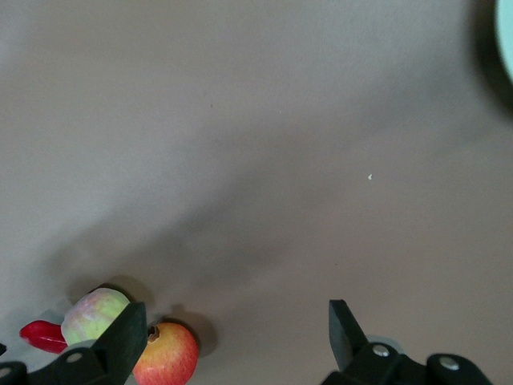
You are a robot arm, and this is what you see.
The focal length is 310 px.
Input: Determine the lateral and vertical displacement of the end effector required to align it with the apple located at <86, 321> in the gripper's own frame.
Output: 177 mm left, then 100 mm down
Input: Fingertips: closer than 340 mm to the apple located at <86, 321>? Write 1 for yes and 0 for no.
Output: 1
